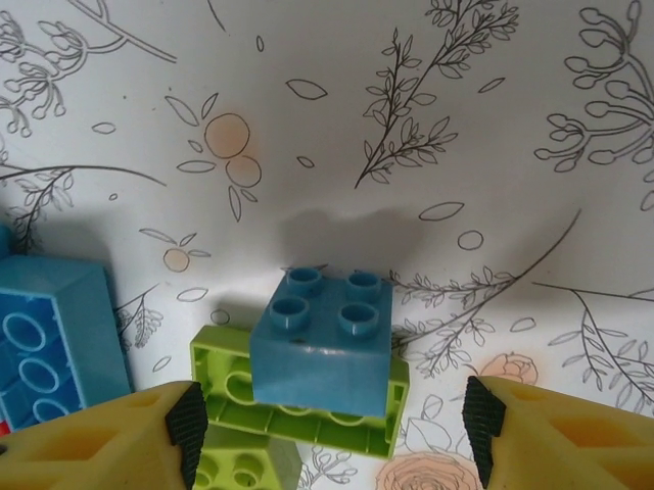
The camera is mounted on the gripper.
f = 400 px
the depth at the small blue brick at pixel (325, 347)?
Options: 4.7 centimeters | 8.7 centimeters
8.7 centimeters
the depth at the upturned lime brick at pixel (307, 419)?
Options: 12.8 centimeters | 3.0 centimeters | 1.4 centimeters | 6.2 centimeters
12.8 centimeters
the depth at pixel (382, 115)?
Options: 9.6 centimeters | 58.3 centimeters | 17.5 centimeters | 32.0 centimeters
9.6 centimeters
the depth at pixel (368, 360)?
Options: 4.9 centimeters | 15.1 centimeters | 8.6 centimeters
8.6 centimeters
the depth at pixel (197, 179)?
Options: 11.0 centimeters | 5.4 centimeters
11.0 centimeters
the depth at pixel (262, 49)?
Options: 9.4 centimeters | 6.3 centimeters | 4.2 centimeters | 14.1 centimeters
9.4 centimeters
